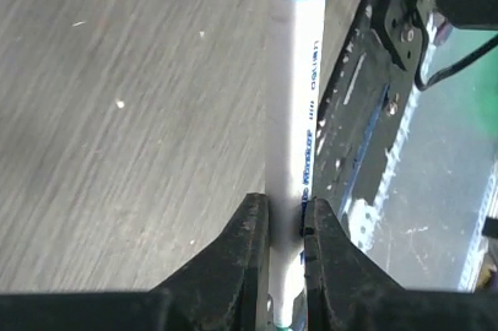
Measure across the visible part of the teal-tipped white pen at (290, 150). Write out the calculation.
Actual span ≈ 1.2 cm
Endpoints: (267, 148), (313, 152)
Span in the image = sqrt((313 - 267)^2 + (152 - 148)^2) = 46 px
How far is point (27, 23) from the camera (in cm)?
16.0
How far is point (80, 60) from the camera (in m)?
0.18
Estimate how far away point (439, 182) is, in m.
0.54
